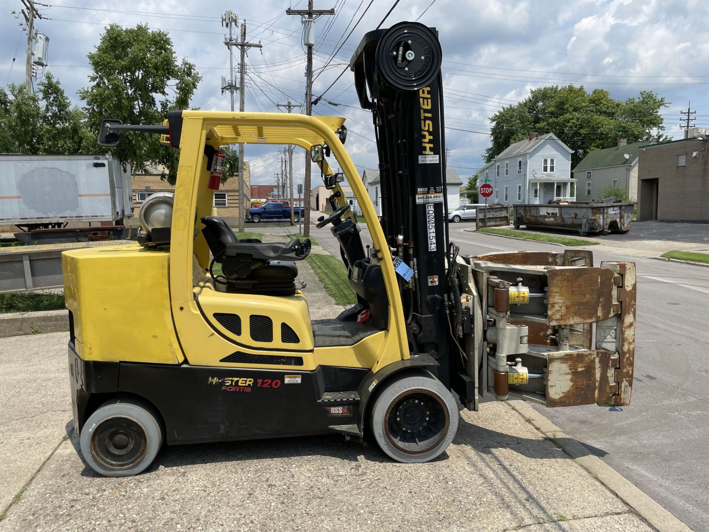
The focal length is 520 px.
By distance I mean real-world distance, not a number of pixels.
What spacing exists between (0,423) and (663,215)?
39504 millimetres

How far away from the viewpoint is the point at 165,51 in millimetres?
20984

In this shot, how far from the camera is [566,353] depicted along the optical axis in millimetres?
3828

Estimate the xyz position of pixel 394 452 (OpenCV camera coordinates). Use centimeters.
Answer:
(30, 137, 381)

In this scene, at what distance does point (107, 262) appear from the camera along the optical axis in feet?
11.3

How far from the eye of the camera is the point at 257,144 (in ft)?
14.5

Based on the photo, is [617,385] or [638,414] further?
[638,414]

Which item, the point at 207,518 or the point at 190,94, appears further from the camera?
the point at 190,94

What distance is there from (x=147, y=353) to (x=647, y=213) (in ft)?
135

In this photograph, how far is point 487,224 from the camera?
3412 cm

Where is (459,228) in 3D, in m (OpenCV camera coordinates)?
(7.54, -2.71, 37.06)

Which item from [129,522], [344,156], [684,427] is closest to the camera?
[129,522]

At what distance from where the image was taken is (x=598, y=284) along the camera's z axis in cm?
380

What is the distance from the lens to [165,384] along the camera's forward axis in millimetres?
3580

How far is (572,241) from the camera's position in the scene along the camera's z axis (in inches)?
886

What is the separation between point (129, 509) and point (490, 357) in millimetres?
2690

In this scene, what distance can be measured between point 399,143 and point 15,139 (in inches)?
1097

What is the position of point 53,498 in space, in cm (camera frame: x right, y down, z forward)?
(-196, 151, 338)

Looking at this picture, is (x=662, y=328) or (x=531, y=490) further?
(x=662, y=328)

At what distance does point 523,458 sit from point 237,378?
2222 mm

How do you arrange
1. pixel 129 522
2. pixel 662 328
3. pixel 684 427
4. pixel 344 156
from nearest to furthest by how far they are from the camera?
pixel 129 522
pixel 344 156
pixel 684 427
pixel 662 328

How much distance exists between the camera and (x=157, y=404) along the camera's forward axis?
11.8ft

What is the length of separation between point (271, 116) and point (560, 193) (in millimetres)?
54748
